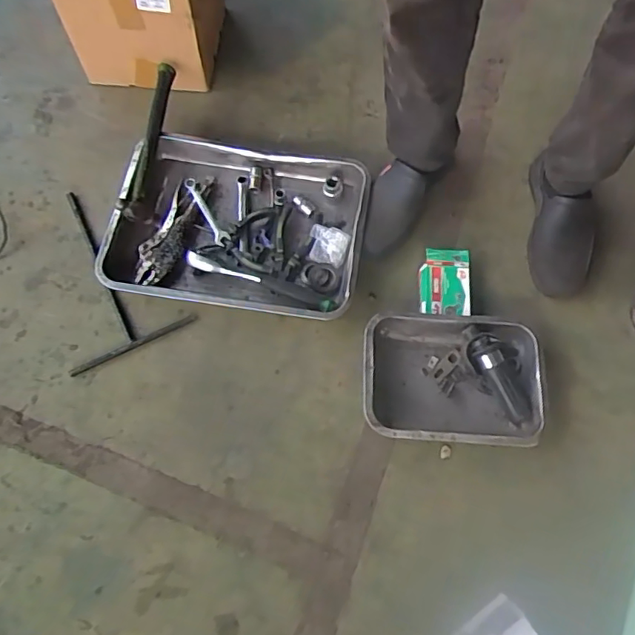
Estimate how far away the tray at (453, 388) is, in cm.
79.7
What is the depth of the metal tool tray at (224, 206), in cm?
89.4
